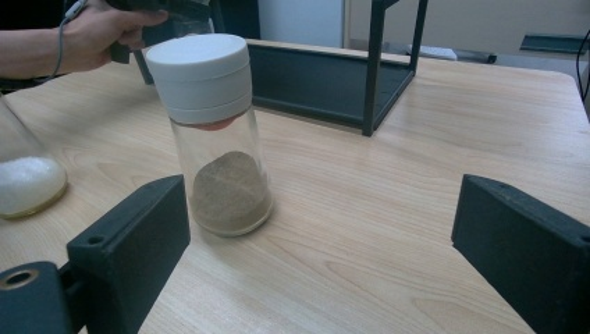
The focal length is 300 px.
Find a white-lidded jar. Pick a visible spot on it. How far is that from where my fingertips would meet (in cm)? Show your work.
Where the fingertips would meet: at (318, 184), depth ~ 11.2 cm
White-lidded jar: at (198, 63), depth ~ 17.9 cm
Forward = object depth - fingertip depth = 17.9 - 11.2 = 6.7 cm
Right of the fingertips ~ -6.6 cm
Down from the fingertips ~ -6.8 cm
Straight-line distance = sqrt(forward**2 + right**2 + down**2) = sqrt(6.7**2 + (-6.6)**2 + (-6.8)**2) = 11.6 cm
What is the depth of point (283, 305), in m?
0.221
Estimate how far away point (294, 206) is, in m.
0.300
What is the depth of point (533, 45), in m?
1.336
